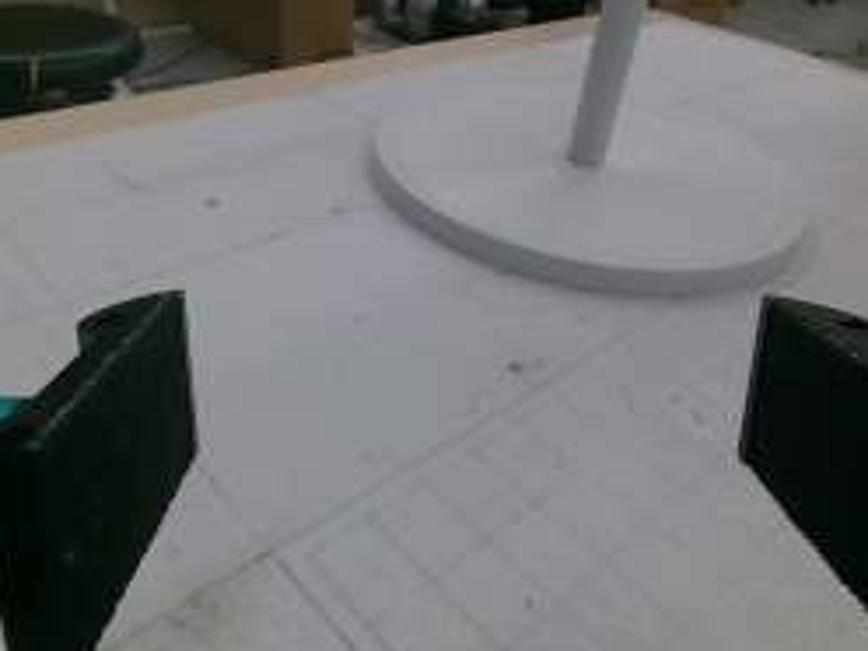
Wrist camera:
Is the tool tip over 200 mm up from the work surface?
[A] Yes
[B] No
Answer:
B
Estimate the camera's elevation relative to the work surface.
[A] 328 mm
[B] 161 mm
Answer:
B
